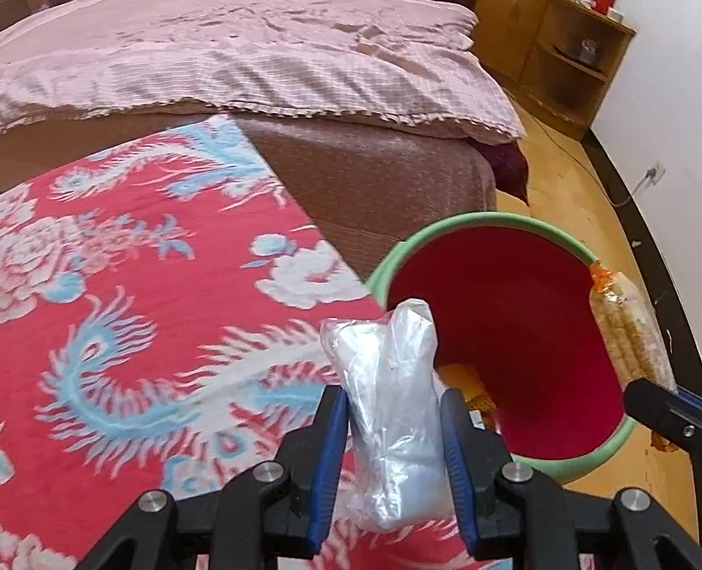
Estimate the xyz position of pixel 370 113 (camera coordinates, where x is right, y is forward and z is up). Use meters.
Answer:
(0.026, 0.603, 0.281)

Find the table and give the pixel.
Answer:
[103, 335]

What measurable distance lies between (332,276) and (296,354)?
6.4 cm

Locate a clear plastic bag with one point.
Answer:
(391, 405)

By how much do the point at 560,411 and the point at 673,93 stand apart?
1.636 meters

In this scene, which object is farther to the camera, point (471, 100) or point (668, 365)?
point (471, 100)

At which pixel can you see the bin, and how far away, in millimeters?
(532, 233), 345 millimeters

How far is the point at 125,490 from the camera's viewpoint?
0.502 feet

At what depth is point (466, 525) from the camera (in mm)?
66

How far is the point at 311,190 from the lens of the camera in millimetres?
676

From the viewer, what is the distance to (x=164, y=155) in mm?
342

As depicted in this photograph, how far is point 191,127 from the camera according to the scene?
1.253ft

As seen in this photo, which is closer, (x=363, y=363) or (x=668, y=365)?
(x=363, y=363)

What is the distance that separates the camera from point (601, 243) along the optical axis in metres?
1.300

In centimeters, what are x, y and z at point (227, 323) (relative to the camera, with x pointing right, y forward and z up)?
(-7.4, 22.7, -2.2)

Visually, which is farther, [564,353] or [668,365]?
[564,353]

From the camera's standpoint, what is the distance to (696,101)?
3.086 feet

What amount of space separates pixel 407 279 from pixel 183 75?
64.4cm

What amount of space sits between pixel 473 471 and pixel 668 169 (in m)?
1.680

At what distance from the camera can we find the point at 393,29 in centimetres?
97.2
